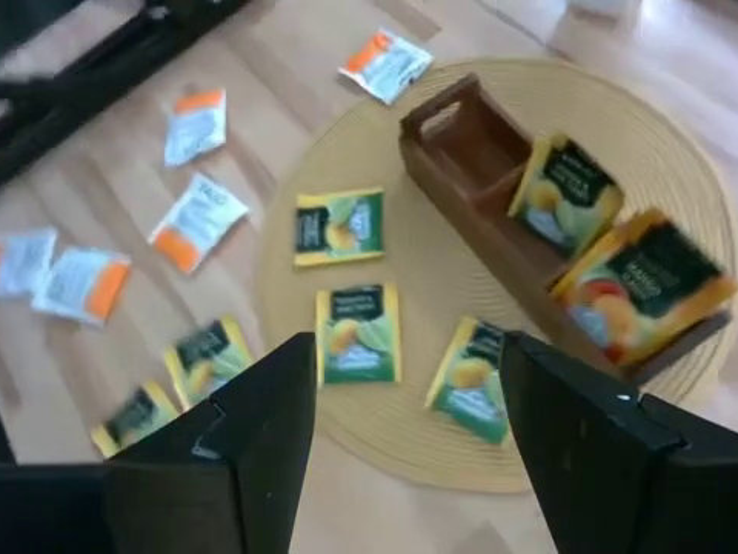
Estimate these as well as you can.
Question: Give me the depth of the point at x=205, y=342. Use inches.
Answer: 16.2 in

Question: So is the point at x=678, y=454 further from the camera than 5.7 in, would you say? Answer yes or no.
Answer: No

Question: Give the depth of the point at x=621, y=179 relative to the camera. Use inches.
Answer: 15.3 in

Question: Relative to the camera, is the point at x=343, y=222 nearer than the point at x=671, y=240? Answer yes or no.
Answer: No

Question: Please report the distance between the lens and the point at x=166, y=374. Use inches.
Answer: 16.1 in

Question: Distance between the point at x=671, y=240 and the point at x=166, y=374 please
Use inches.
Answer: 14.8 in

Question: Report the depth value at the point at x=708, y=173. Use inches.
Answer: 14.8 in

